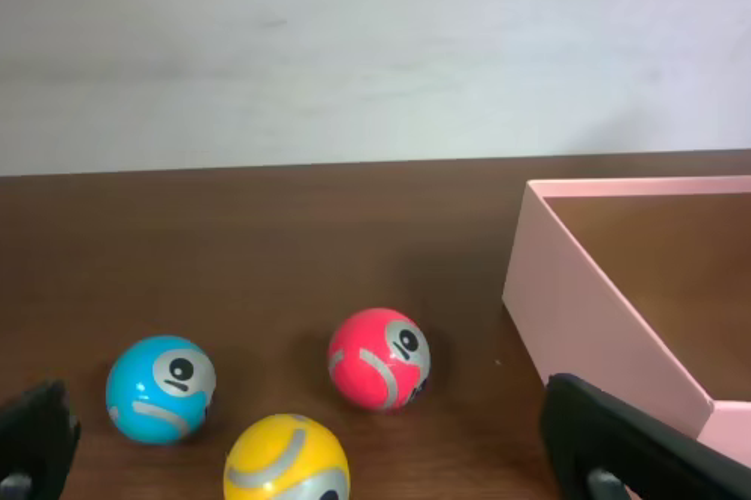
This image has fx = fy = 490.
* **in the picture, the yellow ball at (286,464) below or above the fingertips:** Below
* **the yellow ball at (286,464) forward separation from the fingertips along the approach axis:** 7.2 cm
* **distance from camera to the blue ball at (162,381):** 25.1 cm
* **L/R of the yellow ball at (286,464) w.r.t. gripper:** Left
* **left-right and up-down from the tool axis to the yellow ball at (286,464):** Left by 1.1 cm; down by 10.9 cm
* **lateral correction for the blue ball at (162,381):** Left
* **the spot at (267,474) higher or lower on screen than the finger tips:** Lower
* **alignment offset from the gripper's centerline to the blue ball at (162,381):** Left by 7.7 cm; down by 10.8 cm
